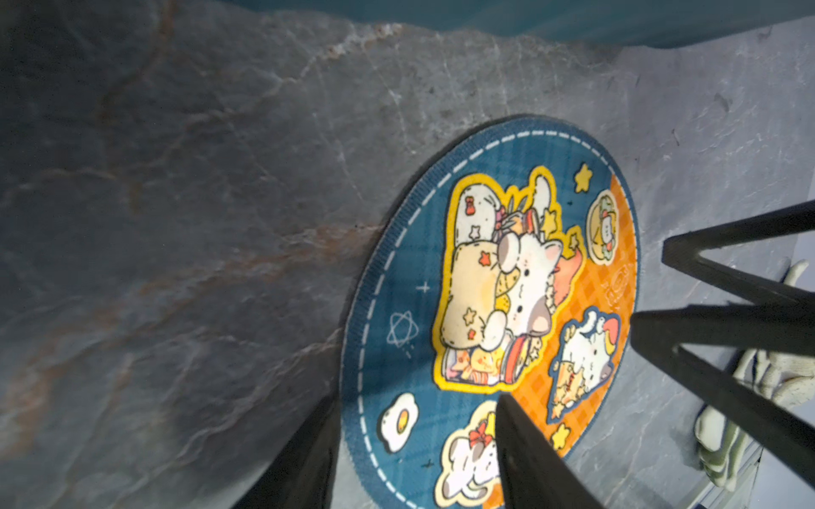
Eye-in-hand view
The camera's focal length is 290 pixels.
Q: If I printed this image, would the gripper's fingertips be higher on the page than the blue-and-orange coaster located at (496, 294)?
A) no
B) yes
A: A
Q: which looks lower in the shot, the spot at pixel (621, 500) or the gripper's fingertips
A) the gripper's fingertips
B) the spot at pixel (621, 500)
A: B
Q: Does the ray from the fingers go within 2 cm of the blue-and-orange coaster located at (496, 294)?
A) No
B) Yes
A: A
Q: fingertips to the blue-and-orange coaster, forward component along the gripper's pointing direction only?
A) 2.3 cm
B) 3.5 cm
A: B
